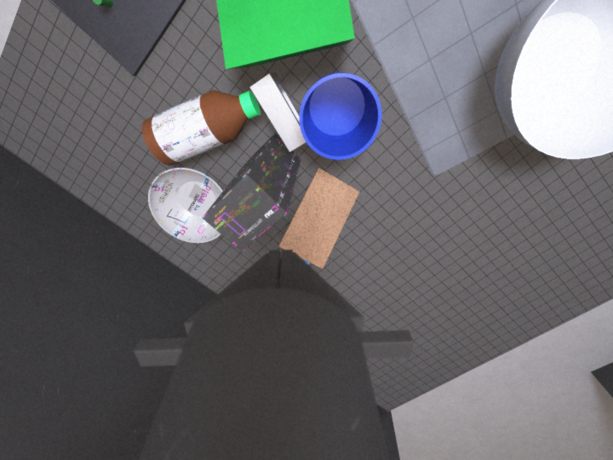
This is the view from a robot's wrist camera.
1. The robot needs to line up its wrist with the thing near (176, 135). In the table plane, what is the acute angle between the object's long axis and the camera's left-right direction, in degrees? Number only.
21
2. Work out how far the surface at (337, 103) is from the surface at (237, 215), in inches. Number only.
8.4
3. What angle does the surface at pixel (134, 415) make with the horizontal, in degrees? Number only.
90
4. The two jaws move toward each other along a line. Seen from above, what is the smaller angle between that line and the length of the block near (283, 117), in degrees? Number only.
60
